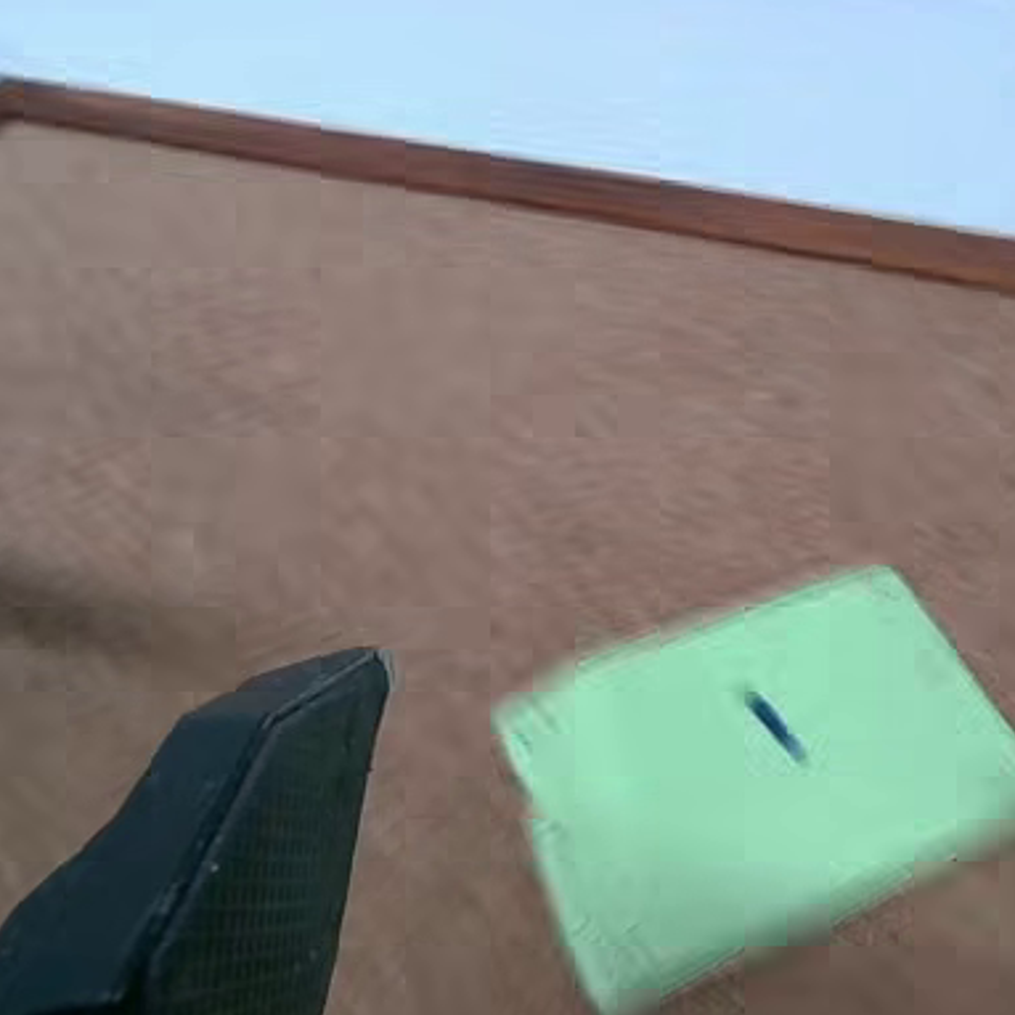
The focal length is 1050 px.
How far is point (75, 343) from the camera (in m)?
0.23
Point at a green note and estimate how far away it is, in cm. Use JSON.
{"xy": [740, 777], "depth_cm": 16.0}
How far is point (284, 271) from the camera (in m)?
0.25
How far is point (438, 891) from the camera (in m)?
0.15
